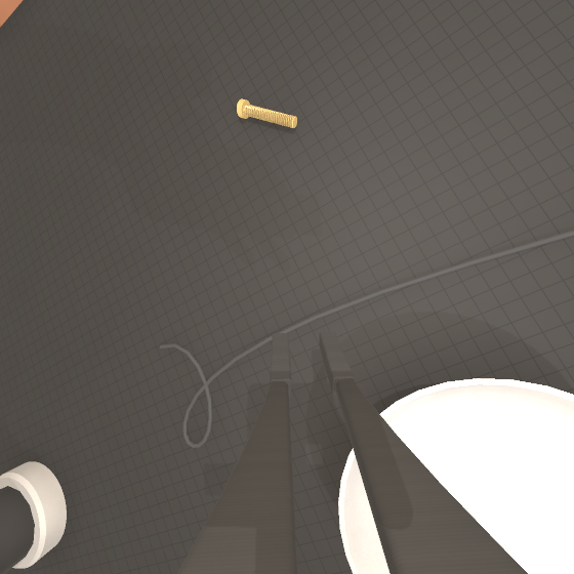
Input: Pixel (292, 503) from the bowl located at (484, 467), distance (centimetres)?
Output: I get 16.2cm.
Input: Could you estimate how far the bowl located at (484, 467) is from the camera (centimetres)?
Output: Roughly 14.9cm from the viewpoint.
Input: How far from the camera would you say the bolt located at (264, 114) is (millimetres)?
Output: Maybe 190mm.
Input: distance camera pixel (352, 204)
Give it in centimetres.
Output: The camera is 17.9cm from pixel (352, 204).
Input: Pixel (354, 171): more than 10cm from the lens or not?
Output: yes
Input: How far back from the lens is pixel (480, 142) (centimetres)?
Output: About 15.8cm from the camera.
